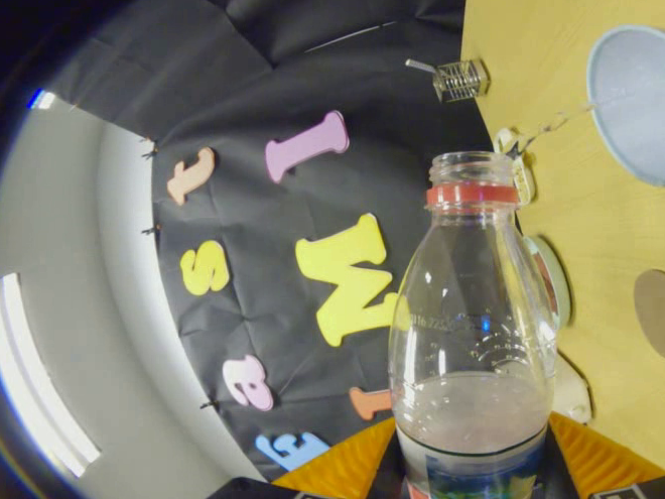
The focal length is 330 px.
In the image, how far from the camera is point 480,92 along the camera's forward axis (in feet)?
1.849

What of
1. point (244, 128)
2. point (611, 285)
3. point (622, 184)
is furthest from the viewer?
point (244, 128)

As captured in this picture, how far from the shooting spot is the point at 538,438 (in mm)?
75

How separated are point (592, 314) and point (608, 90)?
0.417m

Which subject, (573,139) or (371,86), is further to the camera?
(371,86)

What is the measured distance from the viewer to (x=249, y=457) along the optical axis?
4.292ft

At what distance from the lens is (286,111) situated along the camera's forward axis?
108.7 cm

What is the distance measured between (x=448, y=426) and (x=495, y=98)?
0.699m

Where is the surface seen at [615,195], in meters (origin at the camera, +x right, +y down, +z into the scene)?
(0.288, -0.080, 0.252)

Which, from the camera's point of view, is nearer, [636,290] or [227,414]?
[636,290]

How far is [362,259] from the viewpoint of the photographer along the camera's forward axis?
932mm

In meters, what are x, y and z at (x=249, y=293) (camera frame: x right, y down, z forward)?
(-0.312, 0.169, 1.178)

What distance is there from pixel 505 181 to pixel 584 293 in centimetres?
45.4

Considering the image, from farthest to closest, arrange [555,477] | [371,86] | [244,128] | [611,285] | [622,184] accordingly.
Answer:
[244,128] → [371,86] → [611,285] → [622,184] → [555,477]

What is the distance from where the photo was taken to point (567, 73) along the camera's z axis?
0.862ft

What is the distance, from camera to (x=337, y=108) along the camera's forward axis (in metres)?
0.987

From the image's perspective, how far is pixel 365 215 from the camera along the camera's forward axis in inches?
36.38

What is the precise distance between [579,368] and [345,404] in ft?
2.526

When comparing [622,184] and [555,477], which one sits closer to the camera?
[555,477]

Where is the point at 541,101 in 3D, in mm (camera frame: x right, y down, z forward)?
(269, -262, 365)

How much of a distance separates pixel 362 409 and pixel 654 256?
993 mm

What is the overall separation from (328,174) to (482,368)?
37.71 inches

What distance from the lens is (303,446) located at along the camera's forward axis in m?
1.118
